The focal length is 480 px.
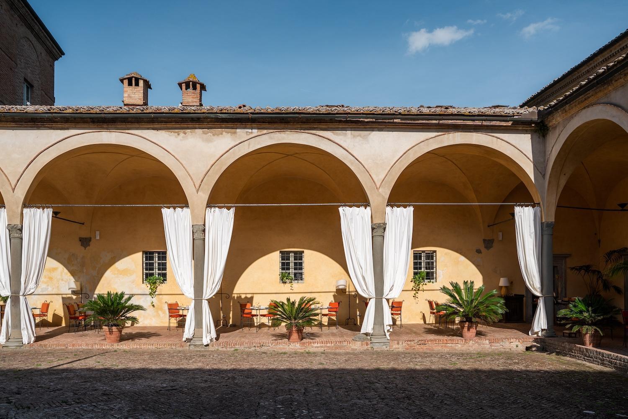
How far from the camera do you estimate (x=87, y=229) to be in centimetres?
1525

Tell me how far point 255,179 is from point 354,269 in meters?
4.92

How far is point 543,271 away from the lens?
12039 mm

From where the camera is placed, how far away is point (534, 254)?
12117 millimetres

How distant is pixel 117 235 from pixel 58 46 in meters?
10.7

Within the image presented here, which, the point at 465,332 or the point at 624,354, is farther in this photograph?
the point at 465,332

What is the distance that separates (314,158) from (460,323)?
5967mm

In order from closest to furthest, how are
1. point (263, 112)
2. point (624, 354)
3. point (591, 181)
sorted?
point (624, 354)
point (263, 112)
point (591, 181)

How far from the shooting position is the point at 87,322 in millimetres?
13734

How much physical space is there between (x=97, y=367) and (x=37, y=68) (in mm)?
14685

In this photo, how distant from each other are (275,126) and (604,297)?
11.4 m

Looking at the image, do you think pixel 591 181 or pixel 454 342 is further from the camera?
pixel 591 181

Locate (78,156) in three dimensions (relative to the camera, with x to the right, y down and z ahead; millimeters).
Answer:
(-6598, -1481, 13422)

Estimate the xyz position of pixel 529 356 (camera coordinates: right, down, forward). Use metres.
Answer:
(4.89, 3.33, 10.88)

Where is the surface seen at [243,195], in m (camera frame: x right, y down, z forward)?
(-2.29, -0.47, 15.46)

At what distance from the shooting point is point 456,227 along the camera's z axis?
1576 cm

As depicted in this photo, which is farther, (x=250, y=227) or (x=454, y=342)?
(x=250, y=227)

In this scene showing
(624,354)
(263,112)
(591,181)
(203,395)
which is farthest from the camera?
(591,181)

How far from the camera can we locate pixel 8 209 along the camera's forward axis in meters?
11.6

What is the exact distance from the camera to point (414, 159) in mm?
11750

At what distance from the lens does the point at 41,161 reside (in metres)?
11.6

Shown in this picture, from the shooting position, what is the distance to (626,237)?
13.8 m

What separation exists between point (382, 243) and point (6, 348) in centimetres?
928
